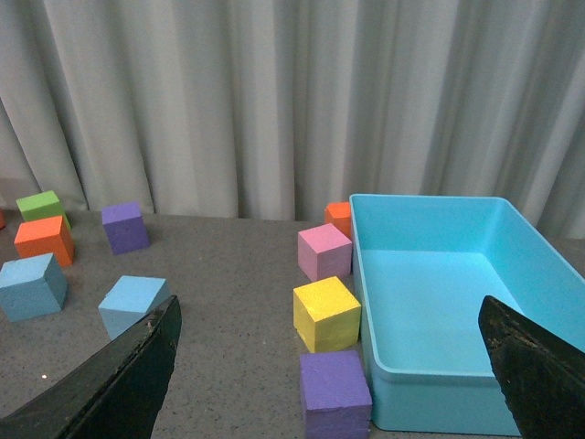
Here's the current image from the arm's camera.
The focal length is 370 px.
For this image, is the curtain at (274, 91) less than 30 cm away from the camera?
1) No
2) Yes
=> 1
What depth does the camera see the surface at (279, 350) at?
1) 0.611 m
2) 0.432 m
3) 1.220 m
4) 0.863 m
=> 2
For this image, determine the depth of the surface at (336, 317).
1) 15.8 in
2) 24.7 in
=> 1
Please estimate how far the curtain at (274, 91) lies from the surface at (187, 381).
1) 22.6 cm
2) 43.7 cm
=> 2
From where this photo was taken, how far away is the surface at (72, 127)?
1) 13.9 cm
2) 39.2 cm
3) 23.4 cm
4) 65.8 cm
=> 4
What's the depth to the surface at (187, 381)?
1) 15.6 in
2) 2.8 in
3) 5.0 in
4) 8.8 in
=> 1
